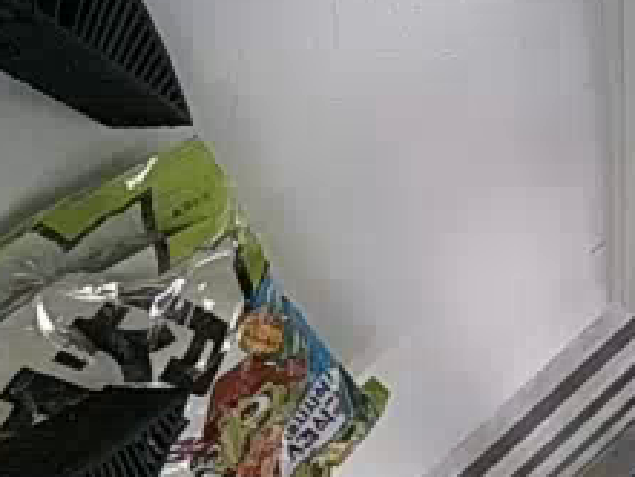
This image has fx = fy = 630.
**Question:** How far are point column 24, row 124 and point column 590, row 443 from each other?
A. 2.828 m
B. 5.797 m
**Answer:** B. 5.797 m

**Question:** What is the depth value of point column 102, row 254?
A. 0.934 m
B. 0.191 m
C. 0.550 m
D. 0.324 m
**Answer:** B. 0.191 m

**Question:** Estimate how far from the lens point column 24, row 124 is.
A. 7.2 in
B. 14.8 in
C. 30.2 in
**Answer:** A. 7.2 in

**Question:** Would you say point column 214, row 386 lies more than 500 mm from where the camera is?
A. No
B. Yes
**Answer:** A. No

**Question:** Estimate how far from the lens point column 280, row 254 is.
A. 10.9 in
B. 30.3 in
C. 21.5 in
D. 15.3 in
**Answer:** A. 10.9 in

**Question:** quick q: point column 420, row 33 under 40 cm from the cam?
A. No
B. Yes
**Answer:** B. Yes

